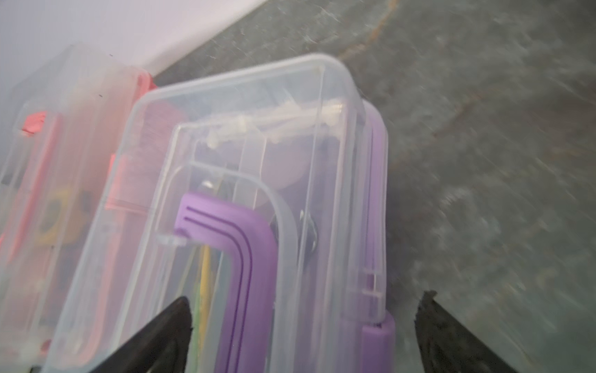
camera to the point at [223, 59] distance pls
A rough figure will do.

Around 0.32 m

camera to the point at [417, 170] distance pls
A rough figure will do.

Around 0.18 m

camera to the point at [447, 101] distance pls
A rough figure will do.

Around 0.19 m

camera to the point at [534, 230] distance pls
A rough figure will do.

Around 0.15 m

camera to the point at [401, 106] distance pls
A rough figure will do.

Around 0.20 m

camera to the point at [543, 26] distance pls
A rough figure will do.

Around 0.17 m

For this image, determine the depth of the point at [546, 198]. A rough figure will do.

Around 0.15 m

